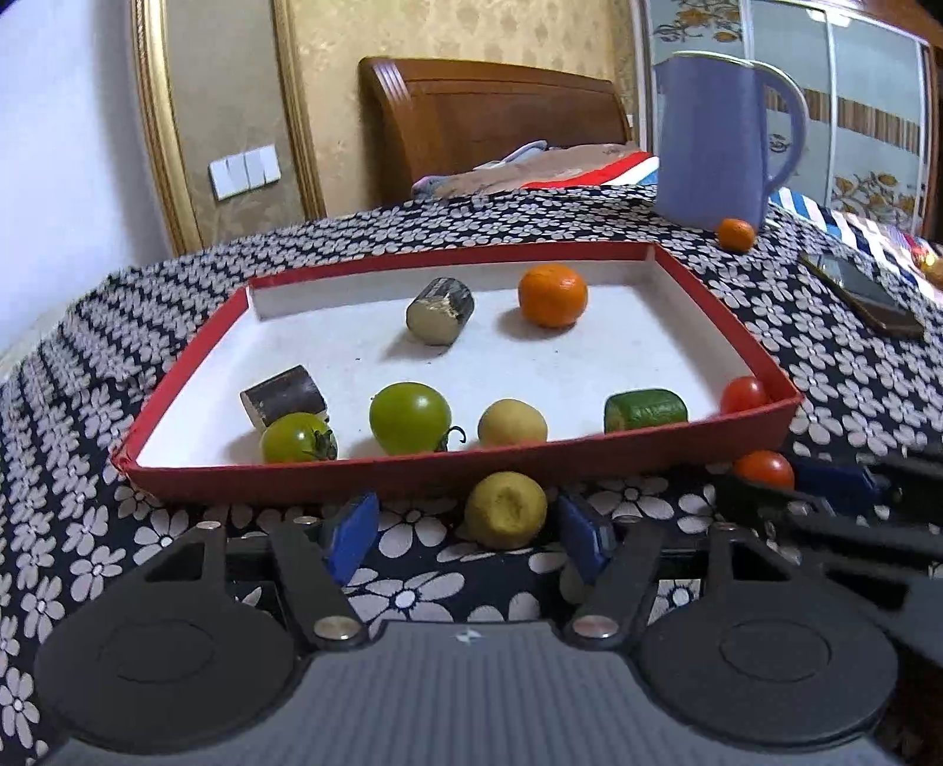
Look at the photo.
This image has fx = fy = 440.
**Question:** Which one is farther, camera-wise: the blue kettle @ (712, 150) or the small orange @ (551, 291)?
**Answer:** The blue kettle

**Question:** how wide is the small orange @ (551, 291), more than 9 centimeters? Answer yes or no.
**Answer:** No

